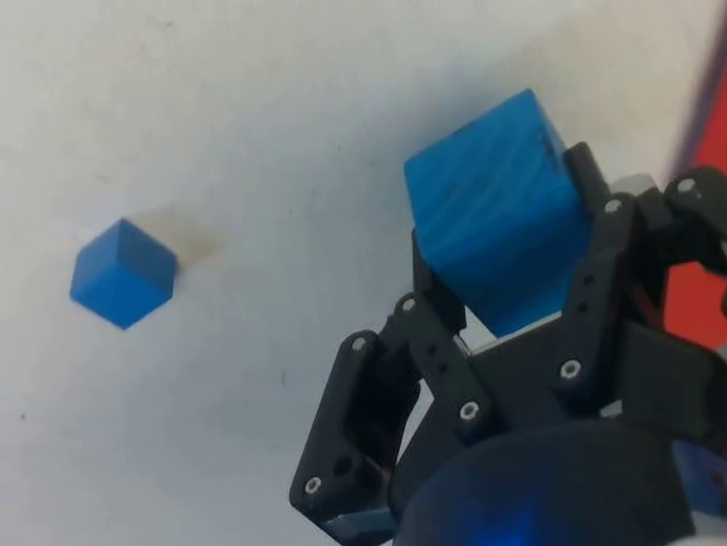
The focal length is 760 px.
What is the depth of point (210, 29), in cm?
26.8
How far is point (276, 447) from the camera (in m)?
0.45
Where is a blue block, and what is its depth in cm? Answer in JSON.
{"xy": [123, 273], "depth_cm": 30.5}
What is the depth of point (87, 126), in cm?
29.1
